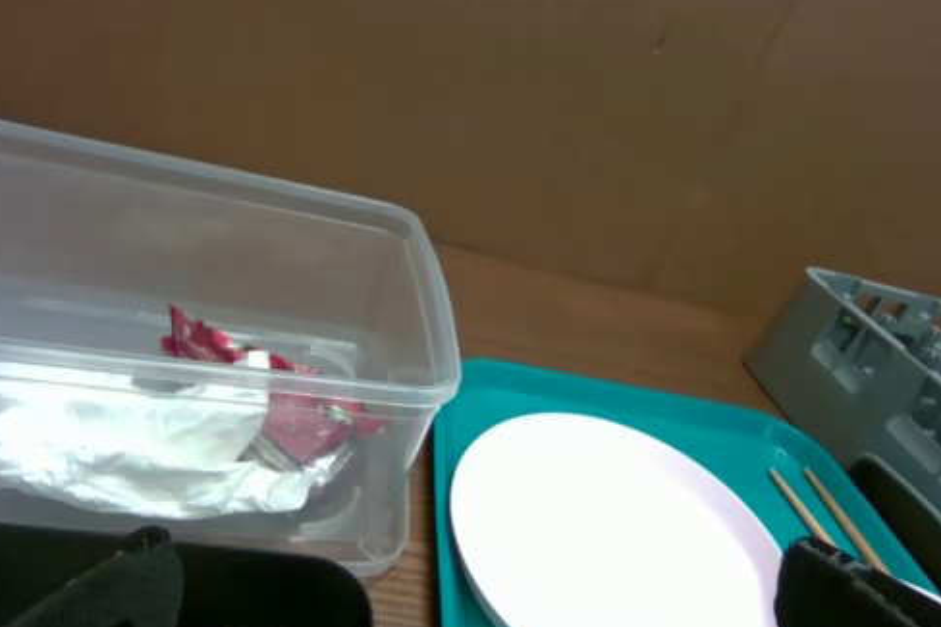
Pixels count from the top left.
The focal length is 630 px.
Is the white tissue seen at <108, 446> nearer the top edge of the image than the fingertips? Yes.
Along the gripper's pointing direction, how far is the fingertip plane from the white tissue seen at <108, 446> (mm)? 133 millimeters.
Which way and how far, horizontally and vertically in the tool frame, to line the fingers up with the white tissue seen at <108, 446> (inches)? Left by 5.8 inches / down by 2.9 inches.
